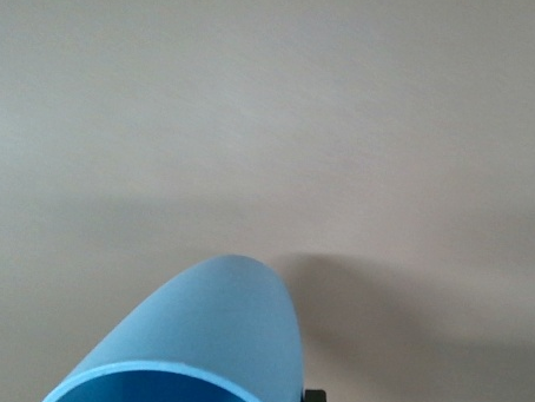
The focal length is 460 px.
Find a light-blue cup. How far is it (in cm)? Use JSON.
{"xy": [200, 364], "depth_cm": 11.4}
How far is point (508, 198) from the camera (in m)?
0.228
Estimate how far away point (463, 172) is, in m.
0.231
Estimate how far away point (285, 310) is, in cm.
17.2
